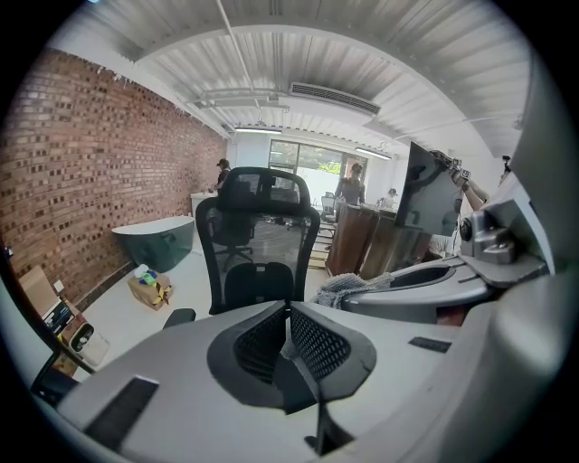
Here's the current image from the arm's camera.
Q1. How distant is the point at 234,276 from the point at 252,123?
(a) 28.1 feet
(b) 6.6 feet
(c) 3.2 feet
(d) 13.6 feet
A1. (d)

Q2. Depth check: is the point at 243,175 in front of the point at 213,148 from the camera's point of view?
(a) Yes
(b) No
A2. (a)

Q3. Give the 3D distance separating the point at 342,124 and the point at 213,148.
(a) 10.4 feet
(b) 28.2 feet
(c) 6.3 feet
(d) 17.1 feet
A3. (a)

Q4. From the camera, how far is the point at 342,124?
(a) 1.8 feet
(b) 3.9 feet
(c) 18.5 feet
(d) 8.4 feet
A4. (d)

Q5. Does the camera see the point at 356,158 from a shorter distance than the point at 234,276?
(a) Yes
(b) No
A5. (b)

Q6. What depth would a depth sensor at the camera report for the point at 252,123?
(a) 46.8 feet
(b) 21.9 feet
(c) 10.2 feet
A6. (c)

